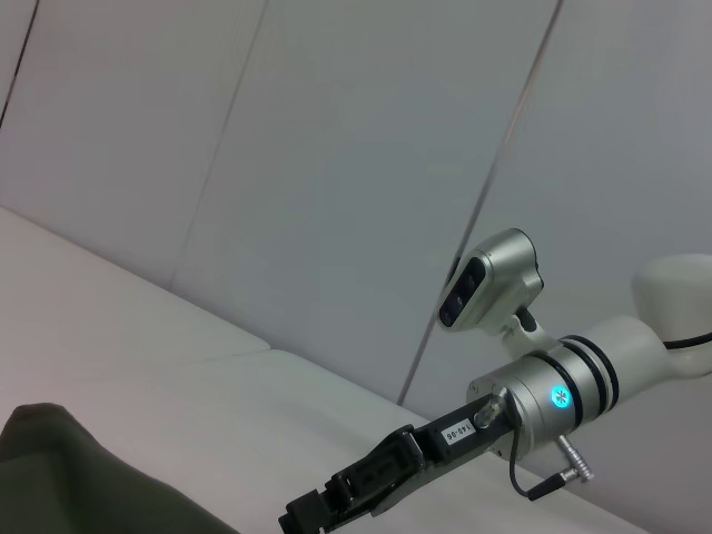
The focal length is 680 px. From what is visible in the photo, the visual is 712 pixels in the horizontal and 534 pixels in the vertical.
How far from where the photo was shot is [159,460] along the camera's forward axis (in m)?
0.495

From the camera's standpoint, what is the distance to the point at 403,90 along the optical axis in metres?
0.863

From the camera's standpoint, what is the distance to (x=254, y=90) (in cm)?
94.3

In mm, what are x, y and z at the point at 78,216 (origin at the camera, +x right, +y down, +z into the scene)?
(-415, -86, 1050)

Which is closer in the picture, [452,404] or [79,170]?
[452,404]

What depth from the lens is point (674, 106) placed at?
2.450 feet

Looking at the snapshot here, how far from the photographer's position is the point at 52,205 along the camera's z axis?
1066 mm

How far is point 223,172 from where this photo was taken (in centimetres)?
96.1

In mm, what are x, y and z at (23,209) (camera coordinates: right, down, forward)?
(-512, -99, 1081)

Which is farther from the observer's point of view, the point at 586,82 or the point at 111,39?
the point at 111,39

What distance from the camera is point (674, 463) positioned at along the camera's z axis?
75.1 cm

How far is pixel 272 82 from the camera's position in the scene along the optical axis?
93.3 centimetres

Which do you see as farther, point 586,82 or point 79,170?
point 79,170

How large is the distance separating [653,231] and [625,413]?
0.206m

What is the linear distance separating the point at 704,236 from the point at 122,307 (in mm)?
668

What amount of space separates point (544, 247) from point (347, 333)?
0.272 metres

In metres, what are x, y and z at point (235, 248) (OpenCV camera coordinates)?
(-0.159, -0.033, 0.954)

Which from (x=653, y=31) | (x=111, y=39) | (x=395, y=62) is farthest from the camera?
(x=111, y=39)

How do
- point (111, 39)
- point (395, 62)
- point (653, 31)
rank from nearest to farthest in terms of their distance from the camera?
point (653, 31), point (395, 62), point (111, 39)

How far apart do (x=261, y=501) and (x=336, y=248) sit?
1.490ft

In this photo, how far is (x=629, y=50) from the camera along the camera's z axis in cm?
76.4

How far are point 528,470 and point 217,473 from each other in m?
0.432

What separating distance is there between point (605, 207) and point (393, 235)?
0.831 ft
